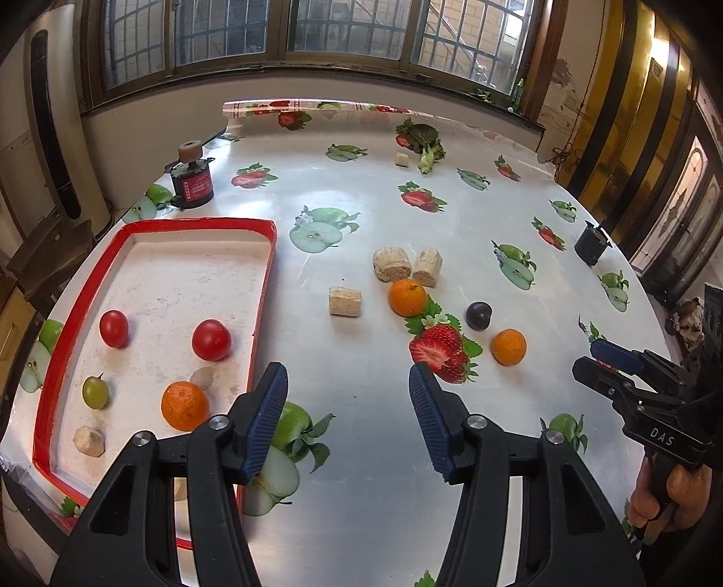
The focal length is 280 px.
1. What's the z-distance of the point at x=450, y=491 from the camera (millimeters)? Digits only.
159
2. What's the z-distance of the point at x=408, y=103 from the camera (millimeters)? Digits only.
1058
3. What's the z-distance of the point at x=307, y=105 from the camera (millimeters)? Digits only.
451
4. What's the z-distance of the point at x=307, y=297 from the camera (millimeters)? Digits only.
259
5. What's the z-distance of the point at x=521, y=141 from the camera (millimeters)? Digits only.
1082
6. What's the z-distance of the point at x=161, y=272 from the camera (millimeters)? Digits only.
251
